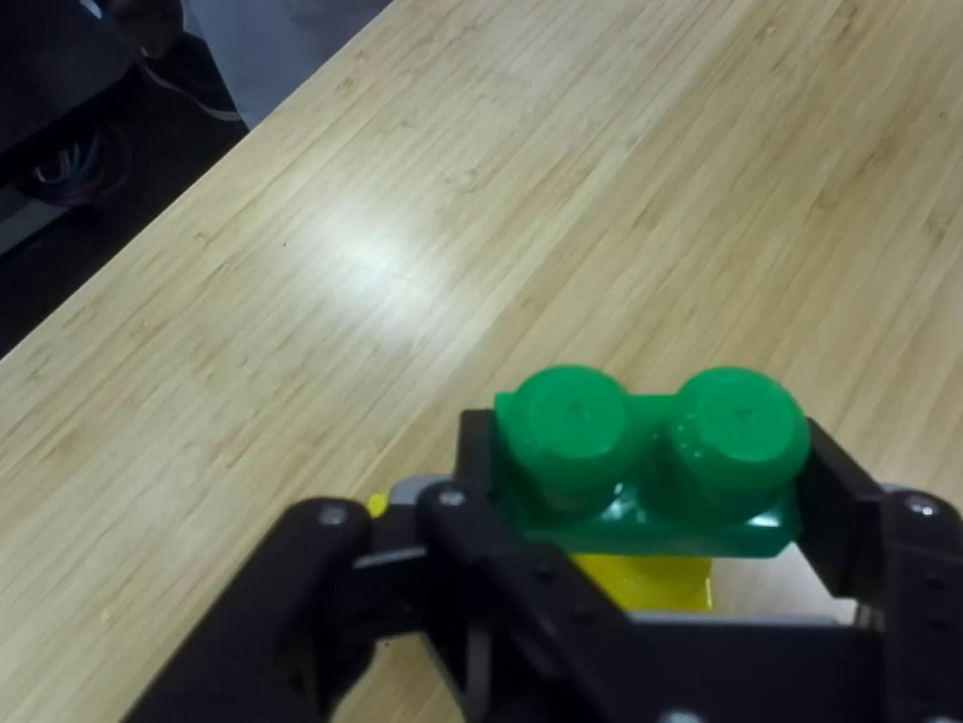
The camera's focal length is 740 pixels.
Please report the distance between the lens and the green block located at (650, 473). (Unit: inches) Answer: Around 5.8 inches.
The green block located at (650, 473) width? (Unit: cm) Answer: Around 3.2 centimetres.
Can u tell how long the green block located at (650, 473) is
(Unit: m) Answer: Around 0.056 metres.
